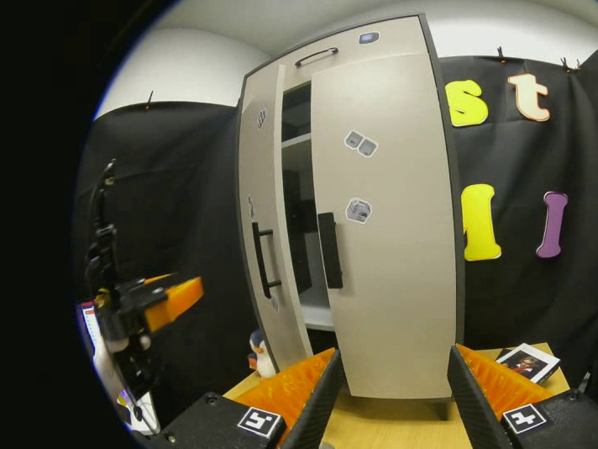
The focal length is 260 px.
Question: which is deeper the spot at pixel (x=364, y=175) or the spot at pixel (x=228, y=293)
Answer: spot at pixel (x=228, y=293)

Question: Estimate depth: the cabinet near (x=353, y=211). Use cm. Digits only. Don't guess: give unknown if it isn't shown.
Answer: 43.2

Question: How far are the spot at pixel (x=569, y=286) and the spot at pixel (x=391, y=235) from each other? Use cm. Digits only.
Answer: 89.6

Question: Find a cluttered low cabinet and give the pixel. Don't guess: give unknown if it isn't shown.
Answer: unknown

